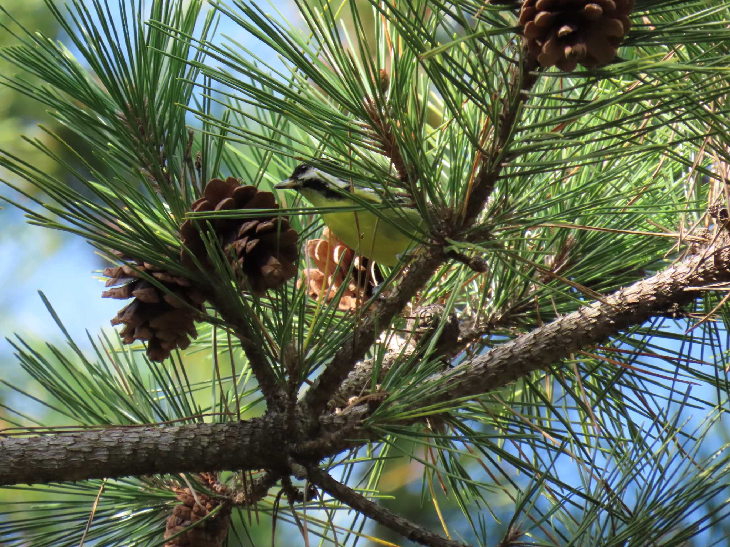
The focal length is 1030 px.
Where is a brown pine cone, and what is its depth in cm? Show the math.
Pixel: (245, 236)
Endpoints: (198, 200), (296, 274)
Size in the image = sqrt((296 - 198)**2 + (274 - 200)**2) = 123 px
Actual size ~ 5.4 cm
Depth = focal length * actual size / size in the image = 1030 * 5.4 / 123 = 45.2 cm
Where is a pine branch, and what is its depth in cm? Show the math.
Pixel: (429, 256)
Endpoints: (315, 413), (534, 61)
Size in the image = sqrt((534 - 315)**2 + (413 - 61)**2) = 415 px
Actual size ~ 18.3 cm
Depth = focal length * actual size / size in the image = 1030 * 18.3 / 415 = 45.4 cm
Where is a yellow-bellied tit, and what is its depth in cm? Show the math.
Pixel: (361, 220)
Endpoints: (291, 173), (409, 245)
Size in the image = sqrt((409 - 291)**2 + (245 - 173)**2) = 138 px
Actual size ~ 8.1 cm
Depth = focal length * actual size / size in the image = 1030 * 8.1 / 138 = 60.5 cm
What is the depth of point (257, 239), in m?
0.449
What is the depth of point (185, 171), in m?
0.482
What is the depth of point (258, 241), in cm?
45.2
